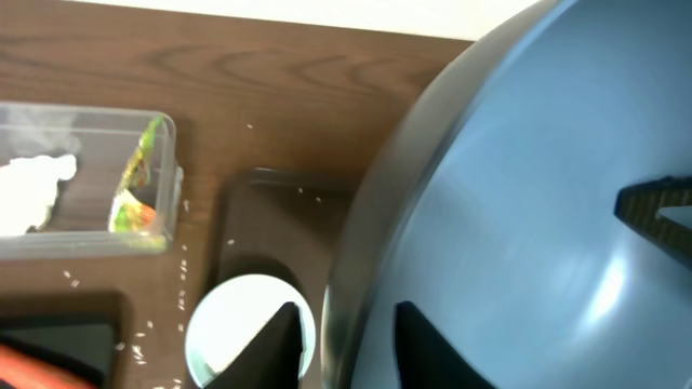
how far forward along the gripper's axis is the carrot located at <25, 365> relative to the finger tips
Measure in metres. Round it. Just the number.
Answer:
0.14
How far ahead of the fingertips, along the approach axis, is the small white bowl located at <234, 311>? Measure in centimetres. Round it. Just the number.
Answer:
21
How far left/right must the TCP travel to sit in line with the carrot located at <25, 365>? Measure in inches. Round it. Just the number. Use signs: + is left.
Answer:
11
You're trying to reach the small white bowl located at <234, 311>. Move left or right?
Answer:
left
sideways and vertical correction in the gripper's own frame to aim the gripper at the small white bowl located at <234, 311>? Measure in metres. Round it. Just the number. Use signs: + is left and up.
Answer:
(0.12, -0.20)
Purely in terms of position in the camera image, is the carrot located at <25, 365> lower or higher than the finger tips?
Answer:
lower
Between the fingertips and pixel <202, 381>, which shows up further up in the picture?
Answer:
the fingertips
